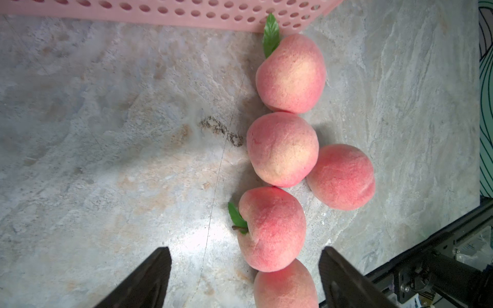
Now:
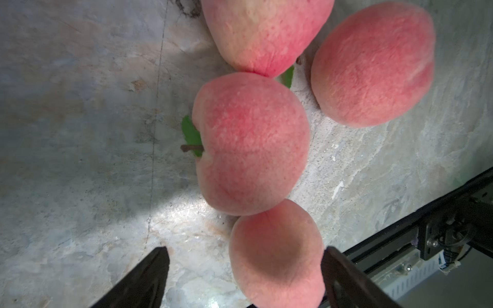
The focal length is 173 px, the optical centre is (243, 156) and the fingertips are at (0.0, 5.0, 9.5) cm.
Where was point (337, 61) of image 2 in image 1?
[321, 176]
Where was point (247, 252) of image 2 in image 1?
[268, 295]
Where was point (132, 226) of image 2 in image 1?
[191, 273]
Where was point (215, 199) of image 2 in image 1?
[255, 263]
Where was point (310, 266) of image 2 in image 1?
[307, 304]
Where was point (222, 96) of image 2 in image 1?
[263, 212]
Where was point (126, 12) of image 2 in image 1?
[204, 148]
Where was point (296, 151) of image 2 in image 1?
[299, 238]
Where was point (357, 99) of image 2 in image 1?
[333, 199]
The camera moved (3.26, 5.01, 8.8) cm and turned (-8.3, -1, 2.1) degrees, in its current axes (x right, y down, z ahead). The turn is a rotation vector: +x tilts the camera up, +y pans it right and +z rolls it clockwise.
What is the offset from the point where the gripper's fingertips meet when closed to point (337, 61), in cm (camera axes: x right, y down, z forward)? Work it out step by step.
Same point in image 1: (321, 176)
Lens distortion: small, but non-square pixels can throw off triangulation
Depth by eye ≈ 11.7 cm
Right of the camera ≈ 6.4 cm
Down from the camera ≈ -6.0 cm
Offset = (right, down, depth) - fingertips = (6.4, -6.0, 11.7) - (0.0, 5.0, 9.5) = (6.4, -11.0, 2.2) cm
Between the fingers? no
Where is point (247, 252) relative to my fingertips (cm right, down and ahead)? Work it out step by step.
Same point in image 1: (268, 295)
Lens distortion: small
Corrected for the turn = (268, 295) rotated by (8.3, 1, -2.1) degrees = (273, 257)
Shift in x = 273 - 247 = 26 px
Pixels from centre = 273 - 243 = 30 px
Depth = (focal length * move right - pixels from centre * move ahead) / shift = (173 * 3.26 - 30 * 8.8) / 26 = (563.98 - 264) / 26 = 299.98 / 26 = 11.5 cm
Right of the camera ≈ 0.2 cm
Down from the camera ≈ 6.0 cm
Offset = (right, down, depth) - fingertips = (0.2, 6.0, 11.5) - (0.0, 5.0, 9.5) = (0.2, 1.0, 2.0) cm
Between the fingers? maybe
